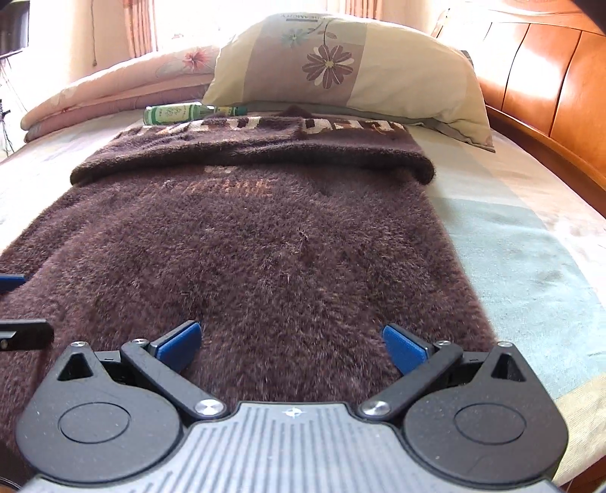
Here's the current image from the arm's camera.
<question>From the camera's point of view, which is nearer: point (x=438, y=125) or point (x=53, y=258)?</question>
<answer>point (x=53, y=258)</answer>
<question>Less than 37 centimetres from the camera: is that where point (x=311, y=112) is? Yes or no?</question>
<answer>no</answer>
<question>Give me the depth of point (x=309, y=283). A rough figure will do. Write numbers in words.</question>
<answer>seventeen centimetres</answer>
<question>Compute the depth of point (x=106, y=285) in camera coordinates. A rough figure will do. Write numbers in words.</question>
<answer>sixteen centimetres</answer>
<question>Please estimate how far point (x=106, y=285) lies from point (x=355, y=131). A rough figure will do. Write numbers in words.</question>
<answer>thirty-six centimetres</answer>
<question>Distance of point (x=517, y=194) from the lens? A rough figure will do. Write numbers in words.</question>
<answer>thirty-one centimetres</answer>
